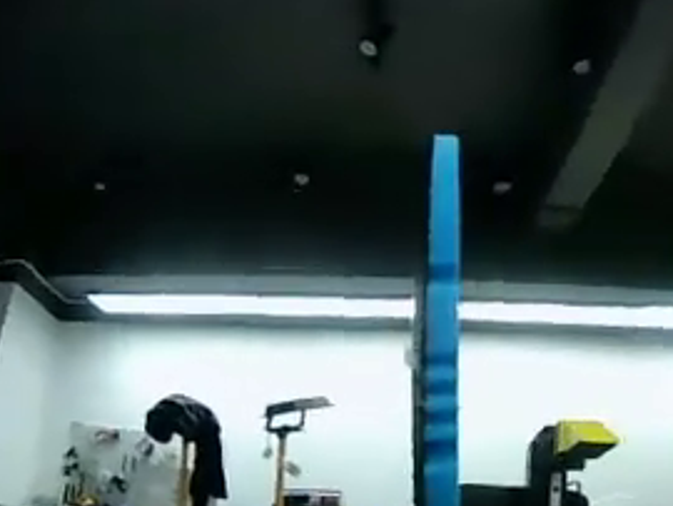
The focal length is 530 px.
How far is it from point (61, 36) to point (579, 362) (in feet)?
12.259

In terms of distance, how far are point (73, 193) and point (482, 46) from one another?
9.906 feet

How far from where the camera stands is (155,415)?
2371mm

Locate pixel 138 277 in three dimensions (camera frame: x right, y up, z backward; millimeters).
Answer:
(-1312, -125, -3291)

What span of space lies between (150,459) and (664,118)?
12.393 ft

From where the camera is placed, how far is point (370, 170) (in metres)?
3.351

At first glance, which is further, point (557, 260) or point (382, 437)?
point (557, 260)

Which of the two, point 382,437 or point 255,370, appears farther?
point 255,370

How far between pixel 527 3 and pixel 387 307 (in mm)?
1850

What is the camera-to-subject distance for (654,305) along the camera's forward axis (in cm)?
289.9

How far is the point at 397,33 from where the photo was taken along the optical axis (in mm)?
2403

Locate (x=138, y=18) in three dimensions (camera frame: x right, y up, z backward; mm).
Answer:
(-1041, 1195, -2344)

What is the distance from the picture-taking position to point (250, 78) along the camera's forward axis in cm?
273.4

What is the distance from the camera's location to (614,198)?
3262mm

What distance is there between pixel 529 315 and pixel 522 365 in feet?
1.275

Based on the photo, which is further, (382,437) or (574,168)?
(382,437)

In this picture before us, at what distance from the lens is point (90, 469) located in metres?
3.044

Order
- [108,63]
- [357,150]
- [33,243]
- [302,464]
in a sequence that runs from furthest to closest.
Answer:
[33,243] → [357,150] → [302,464] → [108,63]

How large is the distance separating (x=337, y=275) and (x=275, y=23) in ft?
5.173

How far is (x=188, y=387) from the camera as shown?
3303 mm

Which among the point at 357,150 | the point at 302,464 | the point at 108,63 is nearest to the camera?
the point at 108,63

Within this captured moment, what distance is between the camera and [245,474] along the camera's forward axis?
9.675 feet

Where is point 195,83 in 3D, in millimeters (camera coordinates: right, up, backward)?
(-808, 951, -2764)
